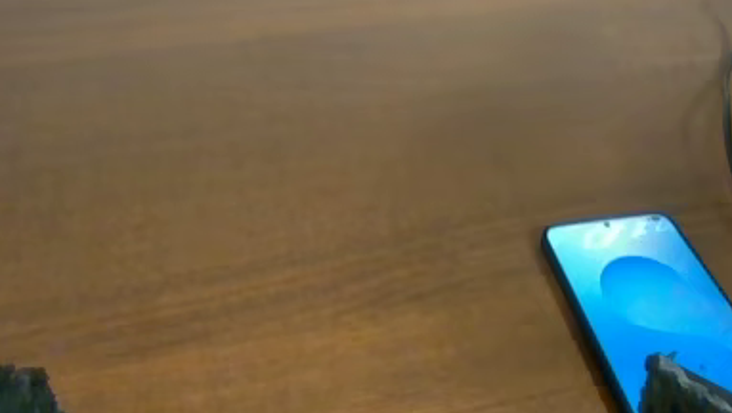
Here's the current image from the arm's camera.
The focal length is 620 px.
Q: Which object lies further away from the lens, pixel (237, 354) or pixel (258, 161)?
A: pixel (258, 161)
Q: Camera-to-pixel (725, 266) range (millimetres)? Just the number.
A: 334
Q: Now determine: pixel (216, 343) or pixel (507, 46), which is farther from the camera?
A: pixel (507, 46)
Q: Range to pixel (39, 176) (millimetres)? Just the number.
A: 368
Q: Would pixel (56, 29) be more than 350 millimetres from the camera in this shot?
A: Yes.
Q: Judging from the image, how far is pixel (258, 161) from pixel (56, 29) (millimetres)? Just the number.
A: 241
